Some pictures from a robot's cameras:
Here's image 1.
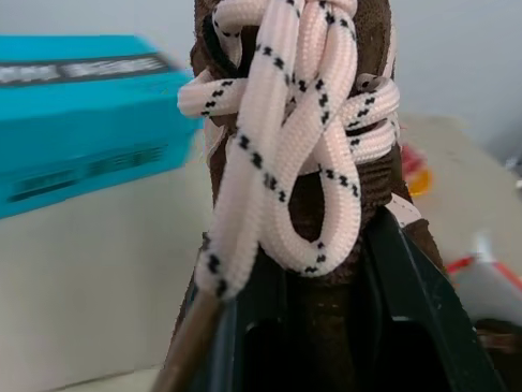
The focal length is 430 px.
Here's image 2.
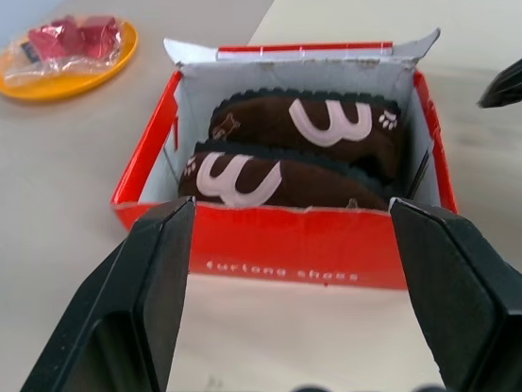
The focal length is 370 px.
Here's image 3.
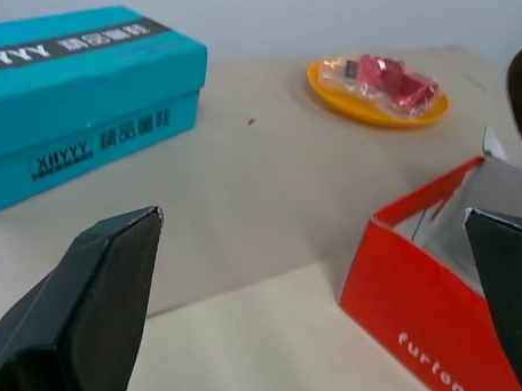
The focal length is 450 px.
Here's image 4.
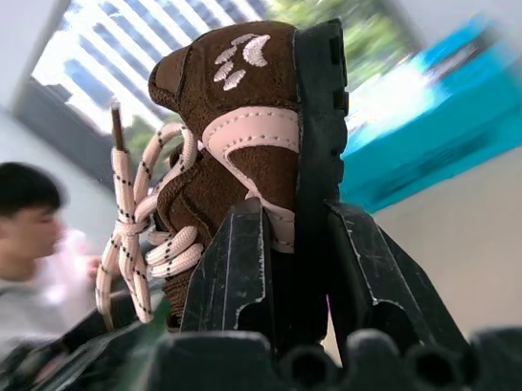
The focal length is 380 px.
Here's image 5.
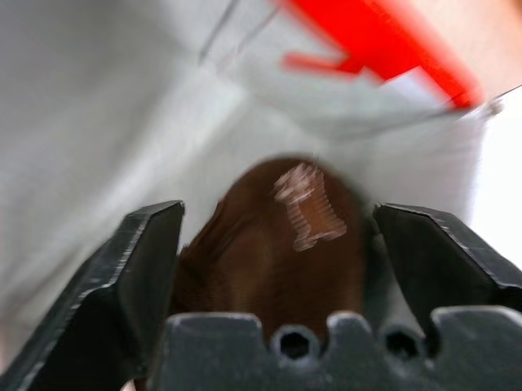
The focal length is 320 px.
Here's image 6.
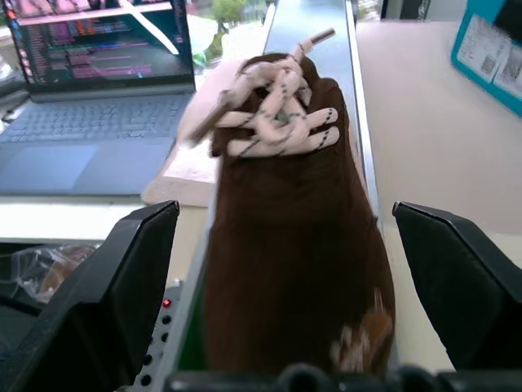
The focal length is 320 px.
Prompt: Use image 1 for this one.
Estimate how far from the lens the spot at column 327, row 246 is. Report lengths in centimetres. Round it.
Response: 6 centimeters.

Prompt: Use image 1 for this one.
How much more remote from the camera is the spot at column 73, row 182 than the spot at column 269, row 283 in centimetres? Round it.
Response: 29 centimeters.

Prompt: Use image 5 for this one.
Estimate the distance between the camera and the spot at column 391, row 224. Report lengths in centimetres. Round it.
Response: 9 centimeters.

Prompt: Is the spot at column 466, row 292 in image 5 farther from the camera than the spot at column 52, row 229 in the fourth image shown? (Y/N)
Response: N.

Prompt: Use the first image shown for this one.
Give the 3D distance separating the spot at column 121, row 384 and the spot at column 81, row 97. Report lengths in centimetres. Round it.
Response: 21 centimeters.

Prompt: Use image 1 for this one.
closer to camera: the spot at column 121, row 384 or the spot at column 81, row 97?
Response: The spot at column 121, row 384.

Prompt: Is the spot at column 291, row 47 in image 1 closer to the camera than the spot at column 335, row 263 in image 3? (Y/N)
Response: Y.

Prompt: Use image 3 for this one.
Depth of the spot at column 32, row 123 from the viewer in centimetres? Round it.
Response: 33 centimeters.

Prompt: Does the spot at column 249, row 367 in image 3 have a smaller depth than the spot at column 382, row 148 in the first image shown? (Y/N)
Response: N.

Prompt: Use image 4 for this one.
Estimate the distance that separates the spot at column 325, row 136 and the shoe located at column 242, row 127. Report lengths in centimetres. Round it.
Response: 2 centimeters.

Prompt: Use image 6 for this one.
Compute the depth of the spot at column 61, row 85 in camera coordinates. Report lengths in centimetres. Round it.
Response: 57 centimeters.

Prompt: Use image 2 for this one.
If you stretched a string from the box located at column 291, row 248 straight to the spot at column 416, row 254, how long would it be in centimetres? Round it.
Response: 14 centimeters.

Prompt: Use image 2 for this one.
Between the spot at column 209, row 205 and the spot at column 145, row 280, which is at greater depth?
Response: The spot at column 209, row 205.

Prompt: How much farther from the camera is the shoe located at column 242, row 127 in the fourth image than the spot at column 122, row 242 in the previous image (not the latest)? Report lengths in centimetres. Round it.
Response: 3 centimeters.

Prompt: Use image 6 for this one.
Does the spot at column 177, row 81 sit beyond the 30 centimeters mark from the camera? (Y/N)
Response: Y.

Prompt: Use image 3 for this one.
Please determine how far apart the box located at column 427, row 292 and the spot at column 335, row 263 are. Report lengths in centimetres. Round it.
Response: 10 centimeters.

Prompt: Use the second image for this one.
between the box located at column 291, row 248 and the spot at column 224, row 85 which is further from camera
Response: The spot at column 224, row 85.

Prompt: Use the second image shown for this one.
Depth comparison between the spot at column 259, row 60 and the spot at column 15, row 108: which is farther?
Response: The spot at column 15, row 108.

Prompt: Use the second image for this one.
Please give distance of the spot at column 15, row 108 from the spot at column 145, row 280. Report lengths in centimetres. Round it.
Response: 47 centimeters.

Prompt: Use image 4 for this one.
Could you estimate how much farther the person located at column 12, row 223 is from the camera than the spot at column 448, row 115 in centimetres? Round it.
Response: 50 centimeters.

